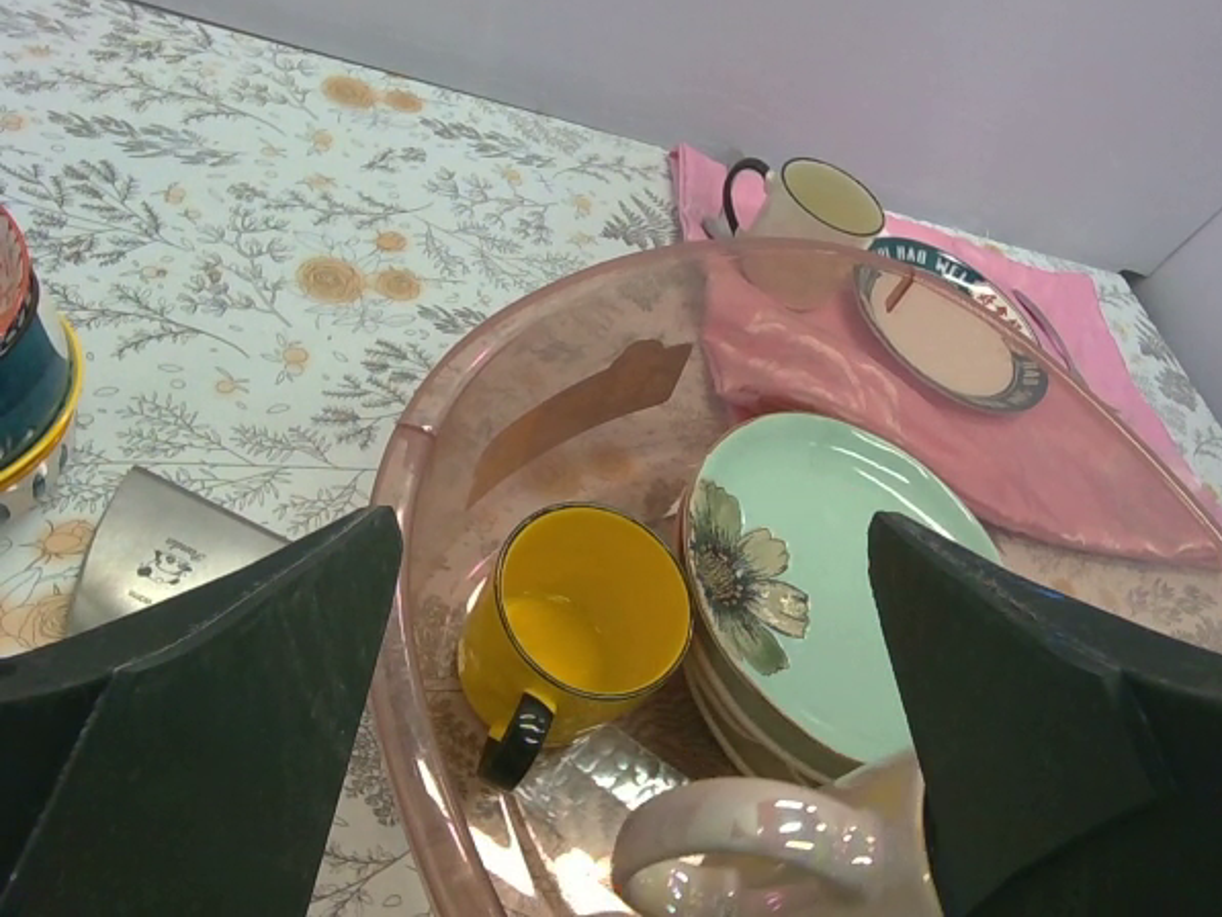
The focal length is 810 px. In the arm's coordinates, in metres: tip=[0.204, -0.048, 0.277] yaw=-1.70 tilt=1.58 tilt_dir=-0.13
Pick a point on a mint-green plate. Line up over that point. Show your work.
Mint-green plate: at (789, 492)
Spot straight below the gripper: (396, 846)
Gap right in the picture ≈ 0.163 m
Gap up in the picture ≈ 0.173 m
Picture right, in the arm's axes = (cos(yaw), sin(yaw)) = (cos(-1.70), sin(-1.70)) = (-0.129, -0.992)
Picture up, in the arm's axes = (-sin(yaw), cos(yaw)) = (0.992, -0.129)
Move = gap right × picture right + gap up × picture up = 0.163 × (-0.129, -0.992) + 0.173 × (0.992, -0.129) = (0.151, -0.184) m
Goal = tip + move = (0.204, -0.048) + (0.151, -0.184) = (0.355, -0.232) m
Length of the move = √(0.151² + (-0.184)²) = 0.238 m
Already lined up (within 0.02 m)? 0.238 ≥ 0.02, so no
